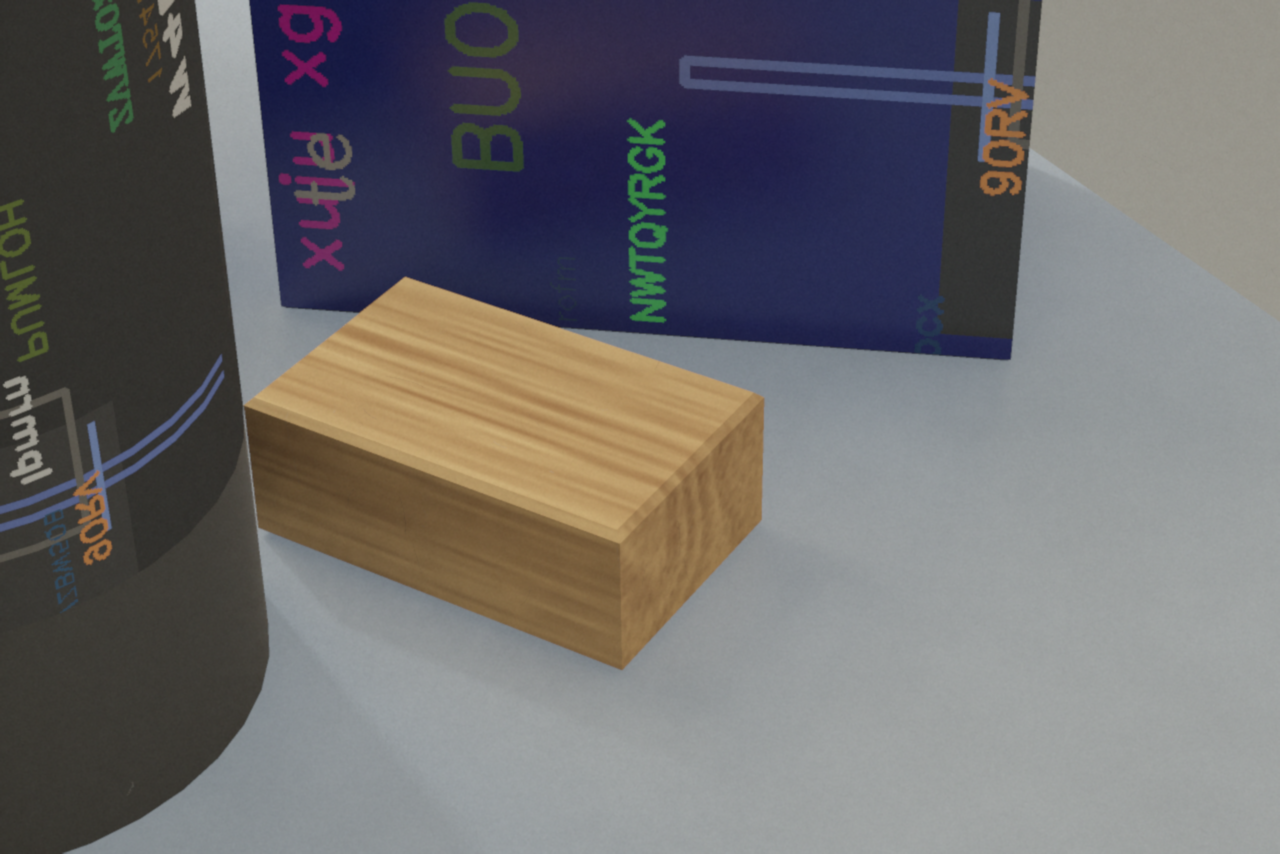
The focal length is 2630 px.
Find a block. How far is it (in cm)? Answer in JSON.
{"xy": [509, 467], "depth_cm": 38.5}
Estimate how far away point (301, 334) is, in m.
0.461
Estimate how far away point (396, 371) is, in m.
0.405
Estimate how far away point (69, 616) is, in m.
0.338
